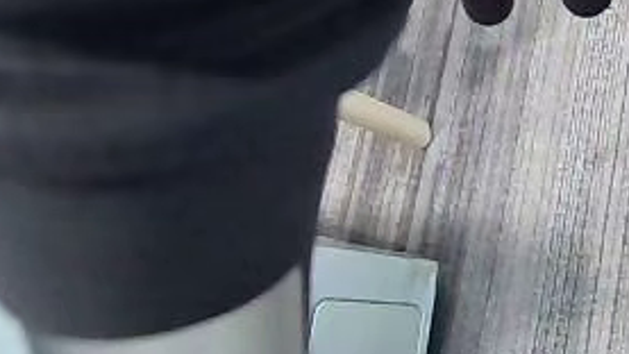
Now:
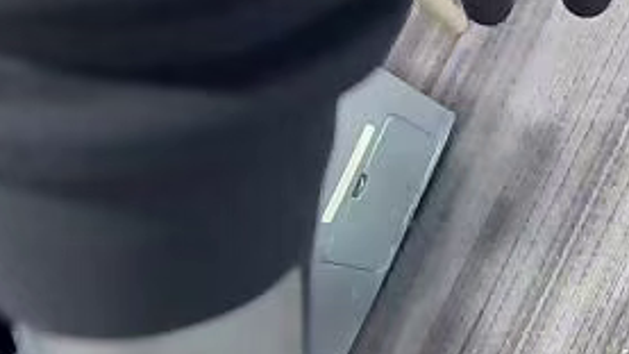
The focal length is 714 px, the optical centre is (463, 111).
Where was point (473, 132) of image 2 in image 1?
[472, 278]
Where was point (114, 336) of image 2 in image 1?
on the gripper
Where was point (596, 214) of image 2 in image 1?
out of view
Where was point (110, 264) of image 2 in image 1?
on the gripper
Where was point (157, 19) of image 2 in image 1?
on the gripper
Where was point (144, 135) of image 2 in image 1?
on the gripper
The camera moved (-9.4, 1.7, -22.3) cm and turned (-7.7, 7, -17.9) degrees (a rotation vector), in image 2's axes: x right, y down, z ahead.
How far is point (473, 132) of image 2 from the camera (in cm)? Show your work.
In image 1: (472, 278)
Lens distortion: small
Corrected for the turn = (472, 278) rotated by (7.7, -7, 17.9) degrees = (350, 163)
Parallax in x = 350 − 473 = -123 px
Pixels from centre = 350 − 463 = -113 px
Depth = (focal length × move right − pixels from centre × move ahead) ÷ parallax = (714 × (-9.4) − (-113) × (-22.3)) ÷ (-123) = (-6711.6 − 2519.9) ÷ (-123) = -9231.5 ÷ (-123) = 75.1 cm
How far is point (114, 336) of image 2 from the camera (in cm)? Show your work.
In image 1: it moves with the camera, so can't triangulate
Estimated depth ≈ 6.4 cm
